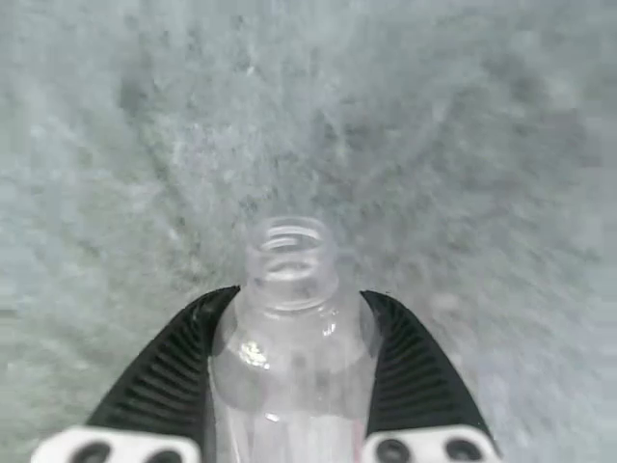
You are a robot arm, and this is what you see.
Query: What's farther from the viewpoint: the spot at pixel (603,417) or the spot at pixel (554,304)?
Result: the spot at pixel (603,417)
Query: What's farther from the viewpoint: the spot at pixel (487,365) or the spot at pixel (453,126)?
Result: the spot at pixel (487,365)
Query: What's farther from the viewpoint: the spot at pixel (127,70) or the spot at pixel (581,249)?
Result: the spot at pixel (581,249)
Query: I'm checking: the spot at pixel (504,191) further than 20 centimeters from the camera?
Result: nope
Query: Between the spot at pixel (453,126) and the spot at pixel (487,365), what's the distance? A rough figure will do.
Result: 9 centimeters
